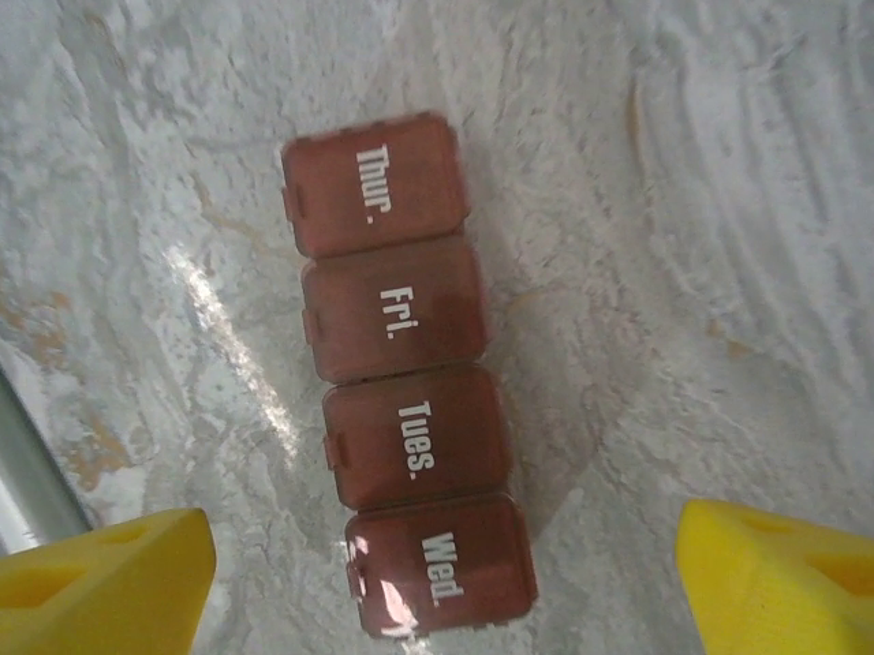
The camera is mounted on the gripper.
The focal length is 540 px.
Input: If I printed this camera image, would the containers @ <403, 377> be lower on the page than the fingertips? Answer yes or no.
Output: No.
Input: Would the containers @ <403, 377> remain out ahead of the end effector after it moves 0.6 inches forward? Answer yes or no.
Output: Yes.
